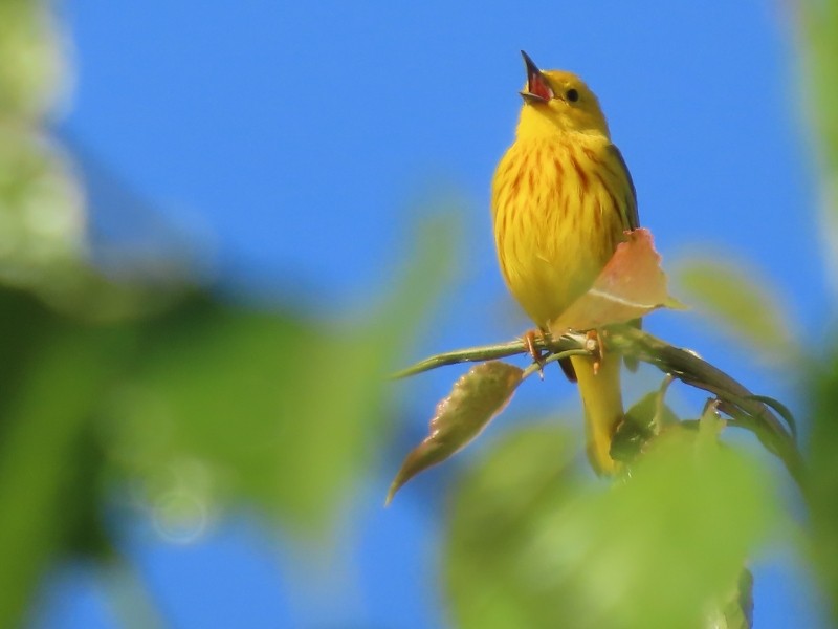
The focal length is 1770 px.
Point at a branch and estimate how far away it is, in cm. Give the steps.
Location: (663, 361)
Edge pixels: (396, 373), (792, 424)
Size in pixels = √((792 − 396)² + (424 − 373)²) = 399 px
Real size ≈ 10.8 cm
Depth = focal length × real size / size in pixels = 1770 × 10.8 / 399 = 47.9 cm
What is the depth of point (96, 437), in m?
0.345
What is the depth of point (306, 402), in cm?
34.1
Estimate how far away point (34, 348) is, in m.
0.346
